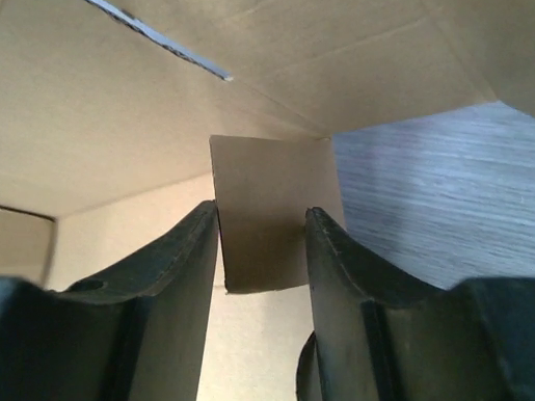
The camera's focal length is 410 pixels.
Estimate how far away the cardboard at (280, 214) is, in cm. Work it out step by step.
Actual size ≈ 5.7 cm
Edges: (272, 140), (288, 287)
Size in the image = sqrt((288 - 272)^2 + (287 - 140)^2) = 148 px
Depth = focal length * actual size / size in the image = 410 * 5.7 / 148 = 15.8 cm
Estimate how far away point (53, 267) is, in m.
0.307
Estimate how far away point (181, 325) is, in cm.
9.0
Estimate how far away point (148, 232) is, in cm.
26.6
